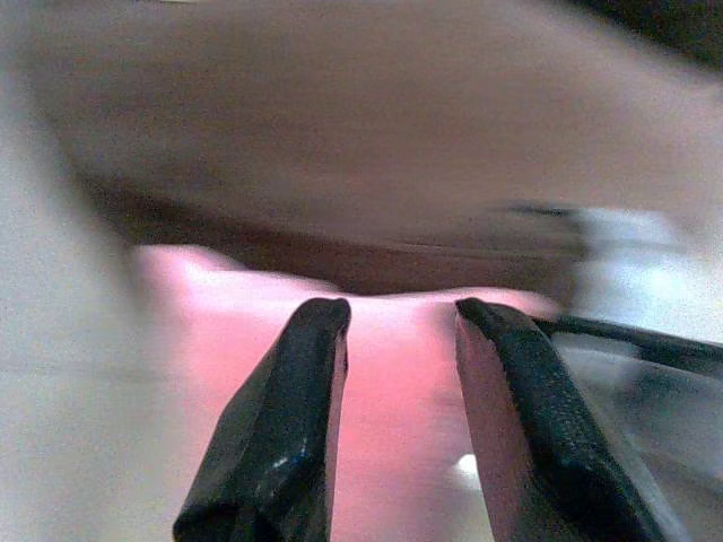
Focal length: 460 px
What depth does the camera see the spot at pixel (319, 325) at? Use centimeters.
8.0
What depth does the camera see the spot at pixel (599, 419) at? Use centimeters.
6.1
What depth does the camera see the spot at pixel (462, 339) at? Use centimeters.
10.0
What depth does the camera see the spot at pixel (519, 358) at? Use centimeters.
7.0
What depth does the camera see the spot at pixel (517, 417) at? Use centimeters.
6.3
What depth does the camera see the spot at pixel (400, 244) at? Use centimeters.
30.7
